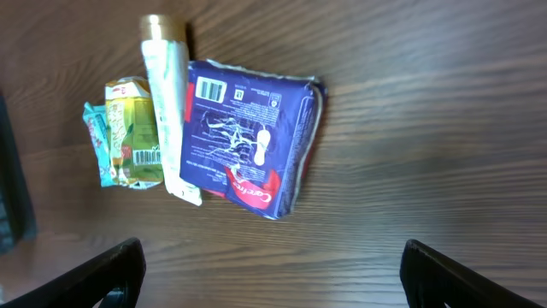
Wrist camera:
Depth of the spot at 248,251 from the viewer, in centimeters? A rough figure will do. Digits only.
34
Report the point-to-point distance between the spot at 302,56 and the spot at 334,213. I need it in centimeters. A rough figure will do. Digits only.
16
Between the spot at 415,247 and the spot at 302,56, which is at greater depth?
spot at 302,56
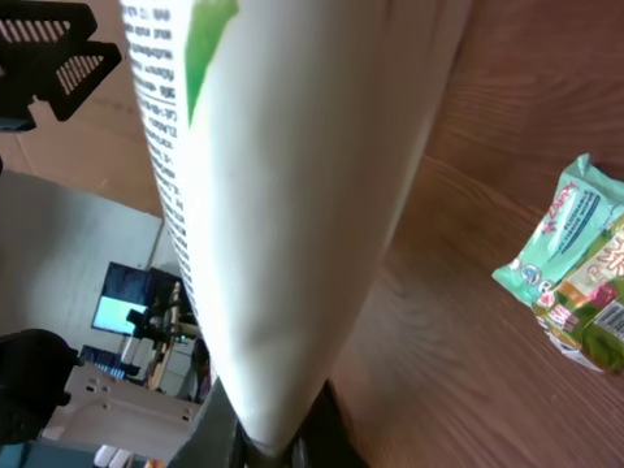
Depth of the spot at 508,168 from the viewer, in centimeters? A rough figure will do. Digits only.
45
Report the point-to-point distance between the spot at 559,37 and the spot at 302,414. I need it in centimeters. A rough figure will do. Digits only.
51
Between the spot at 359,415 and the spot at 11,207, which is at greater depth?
spot at 11,207
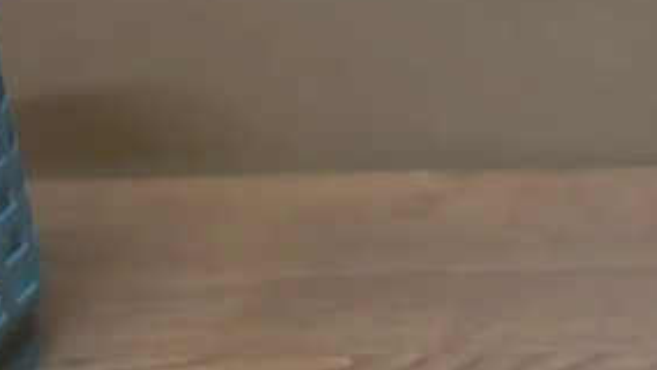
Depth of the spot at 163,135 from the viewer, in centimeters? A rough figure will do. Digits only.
70
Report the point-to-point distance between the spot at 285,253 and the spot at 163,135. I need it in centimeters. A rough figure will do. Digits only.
23
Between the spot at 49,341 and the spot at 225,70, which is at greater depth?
spot at 225,70
